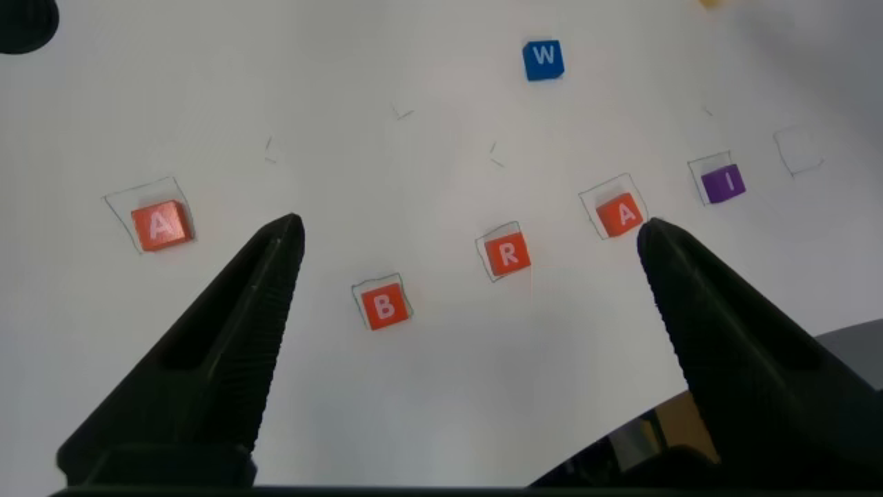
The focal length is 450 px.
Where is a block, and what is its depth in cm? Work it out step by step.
Position in the image: (160, 220)
Opposite edges: (156, 205), (168, 246)
Apparent span = √((168 − 156)² + (246 − 205)²) = 43 px
Real span ≈ 3.0 cm
Distance from the camera = focal length × real span / apparent span = 450 × 3.0 / 43 = 31.4 cm
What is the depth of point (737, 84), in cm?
44.7
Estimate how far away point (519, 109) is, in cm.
39.4
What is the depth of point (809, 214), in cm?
45.6
